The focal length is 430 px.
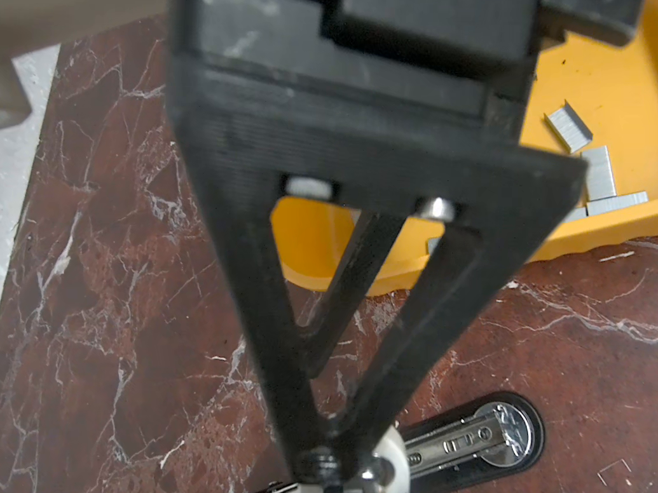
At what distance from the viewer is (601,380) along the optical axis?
7.65 inches

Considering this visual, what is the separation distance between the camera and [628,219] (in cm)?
15.3

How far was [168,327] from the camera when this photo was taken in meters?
0.35

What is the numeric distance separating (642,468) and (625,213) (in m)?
0.11

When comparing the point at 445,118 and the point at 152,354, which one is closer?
the point at 445,118

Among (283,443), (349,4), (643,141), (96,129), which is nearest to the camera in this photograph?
(349,4)

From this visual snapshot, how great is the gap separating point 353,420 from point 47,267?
477 mm

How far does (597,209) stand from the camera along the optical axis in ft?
0.70

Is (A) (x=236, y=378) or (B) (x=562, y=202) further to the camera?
(A) (x=236, y=378)

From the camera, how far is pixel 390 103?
0.06 meters

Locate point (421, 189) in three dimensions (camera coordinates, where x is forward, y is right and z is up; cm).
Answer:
(7.2, 1.6, 0.9)

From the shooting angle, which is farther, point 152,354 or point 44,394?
point 44,394

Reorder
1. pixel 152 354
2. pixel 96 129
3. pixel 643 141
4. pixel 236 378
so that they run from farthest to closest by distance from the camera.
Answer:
pixel 96 129, pixel 152 354, pixel 236 378, pixel 643 141

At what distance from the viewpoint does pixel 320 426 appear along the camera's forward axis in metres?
0.09

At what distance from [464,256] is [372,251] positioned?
5.8cm

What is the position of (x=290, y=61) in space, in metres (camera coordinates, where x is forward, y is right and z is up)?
(0.059, -0.005, 0.023)

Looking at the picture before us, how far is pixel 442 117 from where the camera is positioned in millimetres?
65

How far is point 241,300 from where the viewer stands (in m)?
0.07

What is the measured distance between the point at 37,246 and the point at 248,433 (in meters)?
0.35

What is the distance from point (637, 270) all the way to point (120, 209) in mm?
426

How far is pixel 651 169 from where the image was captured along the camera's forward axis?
21.0 cm

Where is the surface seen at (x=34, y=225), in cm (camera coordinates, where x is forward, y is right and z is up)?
(50.5, -32.7, 2.0)

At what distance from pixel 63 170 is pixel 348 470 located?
1.733 ft
